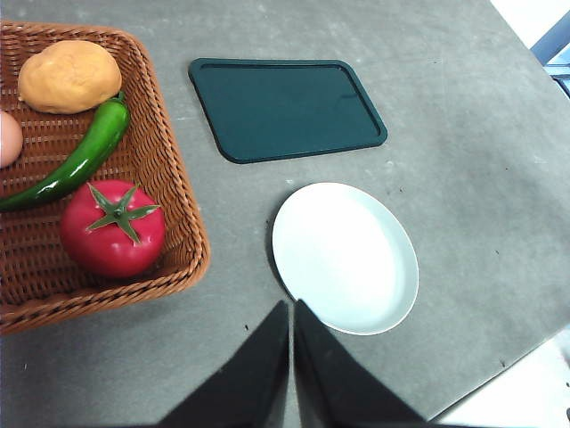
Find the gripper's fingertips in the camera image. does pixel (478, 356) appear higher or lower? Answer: Pixel (478, 356) is lower in the camera image.
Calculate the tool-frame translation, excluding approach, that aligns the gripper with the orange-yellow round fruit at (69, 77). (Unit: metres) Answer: 0.206 m to the left and 0.058 m up to line up with the orange-yellow round fruit at (69, 77).
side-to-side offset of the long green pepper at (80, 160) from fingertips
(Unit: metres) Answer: Looks like 0.195 m to the left.
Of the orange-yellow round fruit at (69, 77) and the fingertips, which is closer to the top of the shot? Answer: The orange-yellow round fruit at (69, 77) is nearer the top of the shot than the fingertips.
